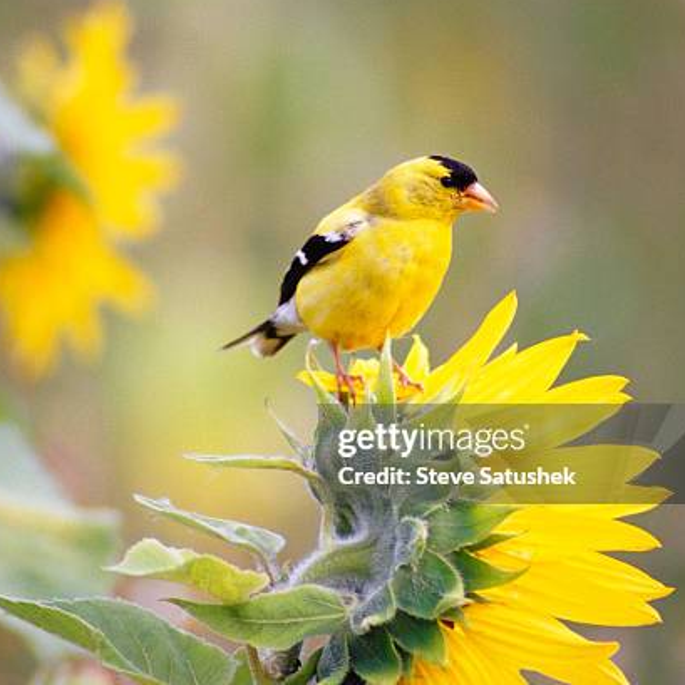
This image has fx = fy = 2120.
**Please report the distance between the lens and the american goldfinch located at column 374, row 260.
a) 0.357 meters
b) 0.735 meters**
b) 0.735 meters

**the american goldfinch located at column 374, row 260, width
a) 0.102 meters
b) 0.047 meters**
b) 0.047 meters

